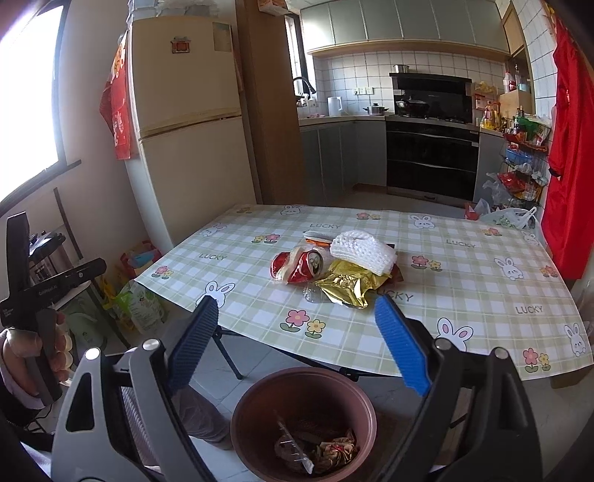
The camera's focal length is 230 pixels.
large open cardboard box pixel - no large open cardboard box visible
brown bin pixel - 260,393
